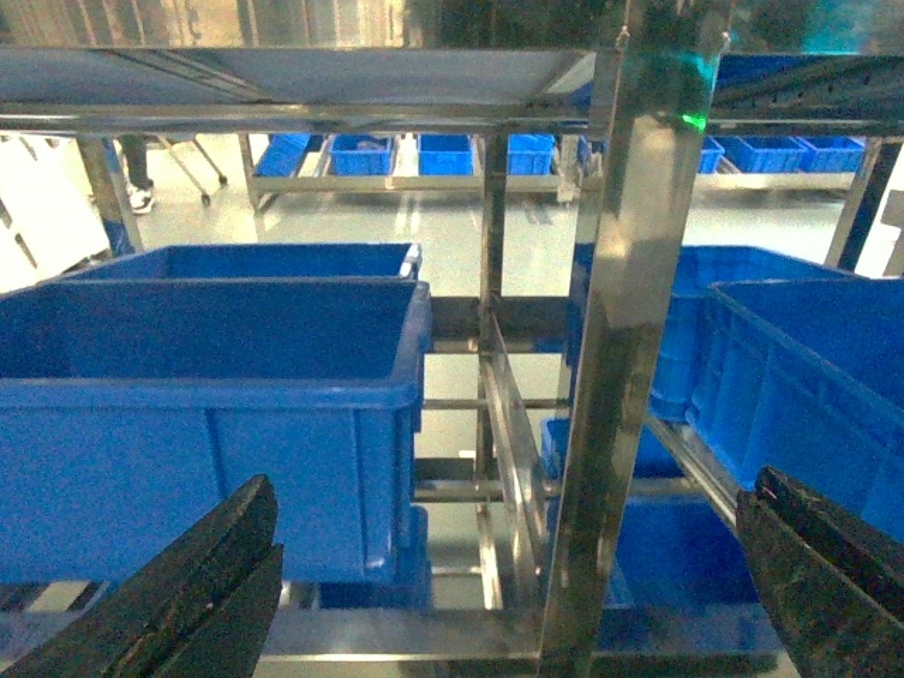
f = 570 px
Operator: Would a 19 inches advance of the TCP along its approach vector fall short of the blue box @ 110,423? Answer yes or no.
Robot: No
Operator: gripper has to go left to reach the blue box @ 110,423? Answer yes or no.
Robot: Yes
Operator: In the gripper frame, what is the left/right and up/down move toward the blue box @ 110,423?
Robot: Left 9.8 inches, down 6.6 inches
